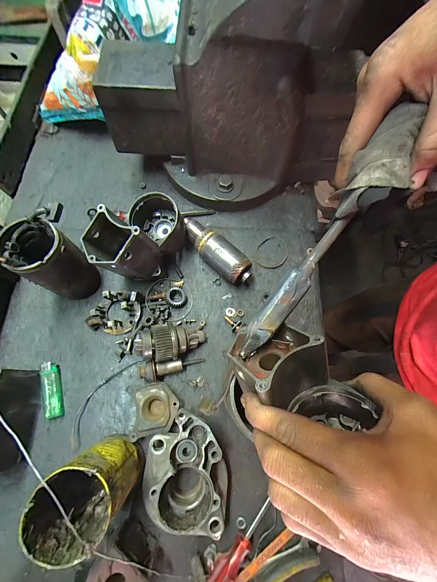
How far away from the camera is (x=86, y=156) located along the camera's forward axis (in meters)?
0.492

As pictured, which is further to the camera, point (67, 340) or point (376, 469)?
point (67, 340)

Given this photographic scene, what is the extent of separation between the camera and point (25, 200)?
1.415 ft

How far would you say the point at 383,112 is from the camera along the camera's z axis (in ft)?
0.557

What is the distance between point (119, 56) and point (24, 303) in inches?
15.68

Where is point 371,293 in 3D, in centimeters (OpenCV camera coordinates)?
(44.2, 1.4, 61.7)

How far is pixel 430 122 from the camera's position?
0.162 meters

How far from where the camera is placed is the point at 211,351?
34.2 cm

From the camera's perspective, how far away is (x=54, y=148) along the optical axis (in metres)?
0.498

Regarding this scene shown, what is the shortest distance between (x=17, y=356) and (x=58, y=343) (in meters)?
0.058

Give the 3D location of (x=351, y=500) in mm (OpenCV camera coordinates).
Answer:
(69, 110, 102)

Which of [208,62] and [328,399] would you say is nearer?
[328,399]

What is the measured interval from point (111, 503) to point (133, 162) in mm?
553

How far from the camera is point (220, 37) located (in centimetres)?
25.7

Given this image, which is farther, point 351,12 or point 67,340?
point 67,340

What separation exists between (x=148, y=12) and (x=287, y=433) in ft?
2.385

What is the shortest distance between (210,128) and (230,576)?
59.0 centimetres

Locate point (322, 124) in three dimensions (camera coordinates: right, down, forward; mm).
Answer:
(155, -241, 343)

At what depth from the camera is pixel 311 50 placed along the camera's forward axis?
0.821ft

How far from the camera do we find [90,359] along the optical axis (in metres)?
0.332

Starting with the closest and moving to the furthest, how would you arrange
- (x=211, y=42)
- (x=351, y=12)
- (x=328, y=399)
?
(x=328, y=399) < (x=351, y=12) < (x=211, y=42)

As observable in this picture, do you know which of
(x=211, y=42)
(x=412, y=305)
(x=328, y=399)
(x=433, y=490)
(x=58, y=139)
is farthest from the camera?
(x=58, y=139)

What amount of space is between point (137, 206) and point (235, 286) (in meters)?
0.202
